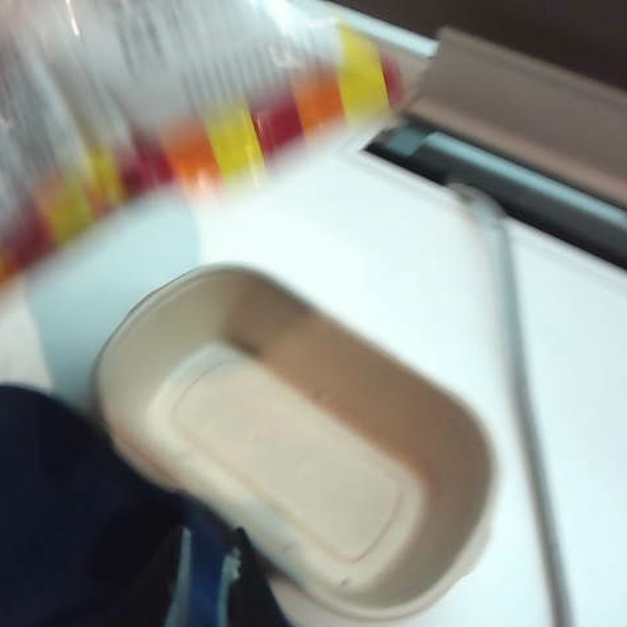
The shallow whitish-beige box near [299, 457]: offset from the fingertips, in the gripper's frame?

right by 1.0 in, down by 5.5 in and forward by 6.2 in

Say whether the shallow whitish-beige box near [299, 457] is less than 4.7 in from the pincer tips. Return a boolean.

false

